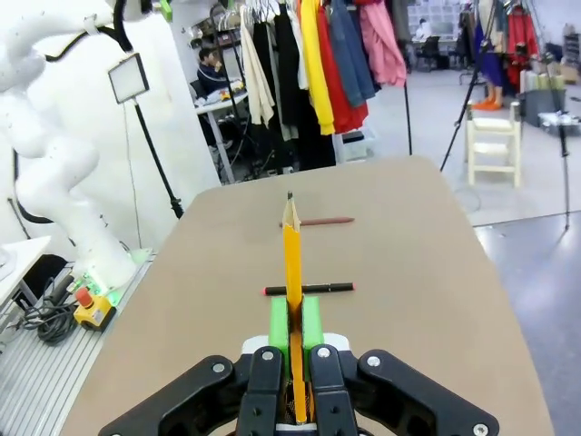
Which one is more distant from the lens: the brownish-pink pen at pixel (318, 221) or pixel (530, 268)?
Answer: Pixel (530, 268).
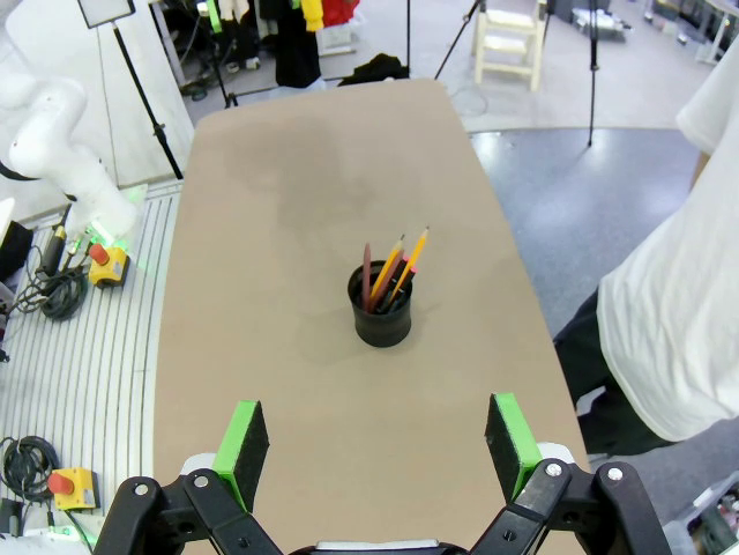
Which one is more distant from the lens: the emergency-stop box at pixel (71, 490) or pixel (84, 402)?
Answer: Pixel (84, 402).
